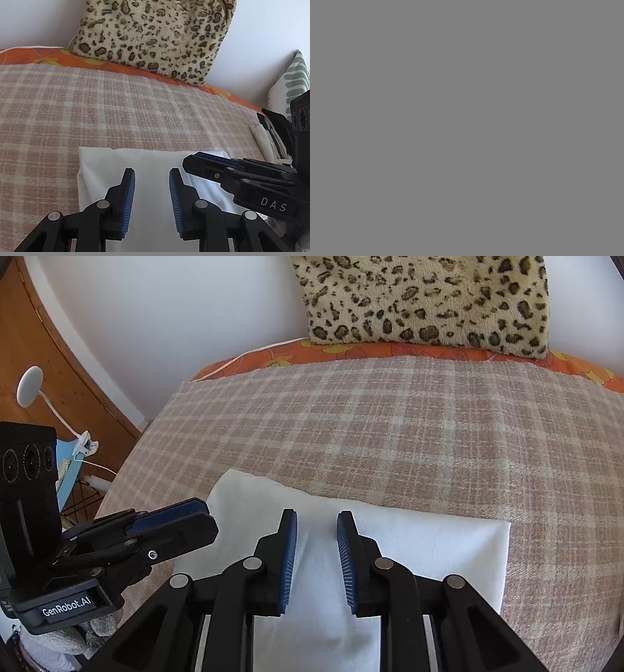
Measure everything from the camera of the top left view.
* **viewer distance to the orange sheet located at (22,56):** 235 millimetres.
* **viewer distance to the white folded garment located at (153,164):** 180 millimetres.
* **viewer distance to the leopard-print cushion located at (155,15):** 309 millimetres.
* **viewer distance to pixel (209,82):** 596 millimetres.
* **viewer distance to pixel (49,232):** 50 millimetres.
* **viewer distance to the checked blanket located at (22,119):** 159 millimetres.
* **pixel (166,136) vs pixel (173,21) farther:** Pixel (173,21).
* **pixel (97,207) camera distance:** 71 millimetres.
